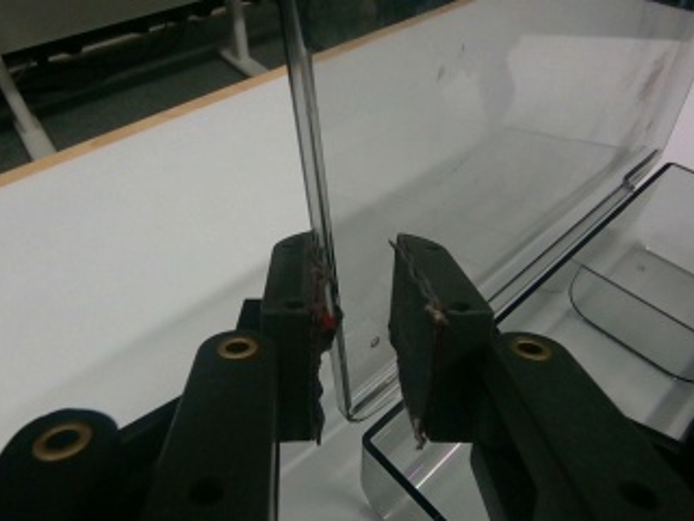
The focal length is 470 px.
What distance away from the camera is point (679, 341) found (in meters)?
0.179

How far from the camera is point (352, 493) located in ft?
0.511

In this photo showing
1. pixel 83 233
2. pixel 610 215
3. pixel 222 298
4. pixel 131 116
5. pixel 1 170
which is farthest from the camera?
pixel 131 116

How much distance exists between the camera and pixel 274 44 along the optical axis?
1.883 m

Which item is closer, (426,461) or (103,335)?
(426,461)

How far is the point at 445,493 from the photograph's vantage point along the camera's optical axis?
155 mm

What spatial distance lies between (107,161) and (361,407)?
242mm

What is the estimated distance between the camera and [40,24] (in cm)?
134.8

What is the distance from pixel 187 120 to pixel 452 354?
0.947ft

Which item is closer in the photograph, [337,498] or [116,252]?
[337,498]

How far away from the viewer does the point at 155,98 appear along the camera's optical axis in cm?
159.3

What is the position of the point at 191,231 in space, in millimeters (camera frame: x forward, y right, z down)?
(239, -81, -15)

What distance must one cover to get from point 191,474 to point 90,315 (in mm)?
181

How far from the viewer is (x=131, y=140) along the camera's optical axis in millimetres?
295

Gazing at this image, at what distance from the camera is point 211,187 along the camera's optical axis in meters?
0.263

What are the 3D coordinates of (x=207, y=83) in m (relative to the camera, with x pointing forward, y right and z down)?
(1.669, -0.508, -0.640)

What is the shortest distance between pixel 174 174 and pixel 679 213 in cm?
25.4
